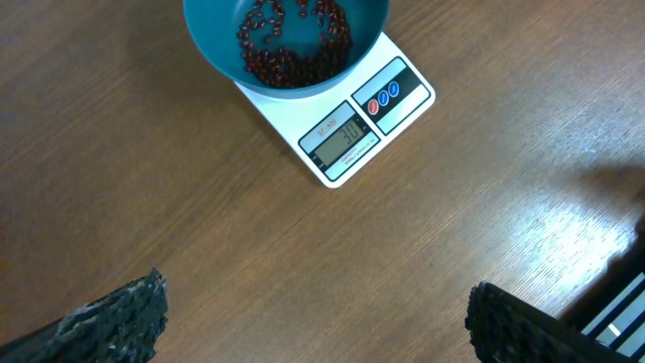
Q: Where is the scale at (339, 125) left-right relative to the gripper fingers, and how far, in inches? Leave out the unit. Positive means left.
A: -0.6
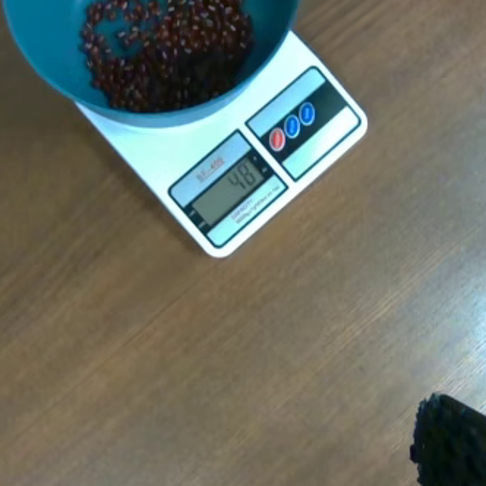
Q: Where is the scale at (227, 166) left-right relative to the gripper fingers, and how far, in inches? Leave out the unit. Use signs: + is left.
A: -0.6
